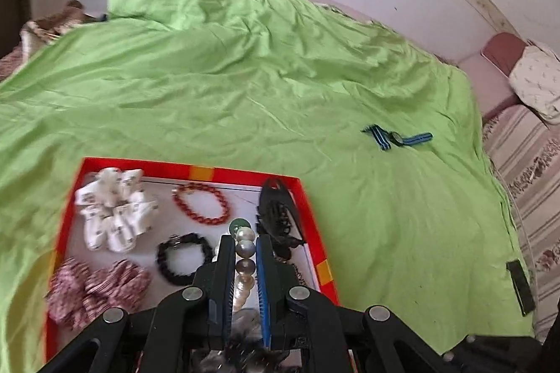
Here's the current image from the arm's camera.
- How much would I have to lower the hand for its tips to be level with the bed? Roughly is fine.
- The tips are 13 centimetres up.
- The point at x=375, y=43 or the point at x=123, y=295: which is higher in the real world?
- It's the point at x=375, y=43.
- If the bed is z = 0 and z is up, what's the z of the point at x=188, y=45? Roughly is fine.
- Its height is 4 centimetres.
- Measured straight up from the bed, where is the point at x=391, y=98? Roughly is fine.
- It's 6 centimetres up.
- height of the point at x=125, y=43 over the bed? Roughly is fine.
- It's 3 centimetres up.
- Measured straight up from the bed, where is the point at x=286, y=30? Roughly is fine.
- Its height is 10 centimetres.
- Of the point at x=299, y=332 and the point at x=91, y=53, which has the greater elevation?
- The point at x=299, y=332 is higher.
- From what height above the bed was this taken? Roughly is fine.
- It's 25 centimetres up.
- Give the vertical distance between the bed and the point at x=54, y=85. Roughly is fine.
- It's 0 centimetres up.
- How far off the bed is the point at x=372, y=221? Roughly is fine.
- It's 0 centimetres up.
